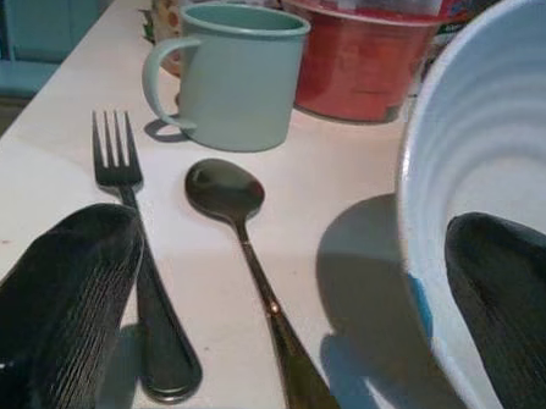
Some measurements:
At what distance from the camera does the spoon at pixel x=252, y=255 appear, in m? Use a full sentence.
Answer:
The spoon at pixel x=252, y=255 appears at a camera distance of 0.233 metres.
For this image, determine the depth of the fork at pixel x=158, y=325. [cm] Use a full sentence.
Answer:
From where the picture was taken, the fork at pixel x=158, y=325 is about 18.8 centimetres away.
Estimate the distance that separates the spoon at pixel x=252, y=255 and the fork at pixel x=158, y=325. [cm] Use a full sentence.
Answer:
A straight line from the spoon at pixel x=252, y=255 to the fork at pixel x=158, y=325 would be 6.0 centimetres long.
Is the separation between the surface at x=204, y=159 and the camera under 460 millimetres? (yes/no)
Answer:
Yes
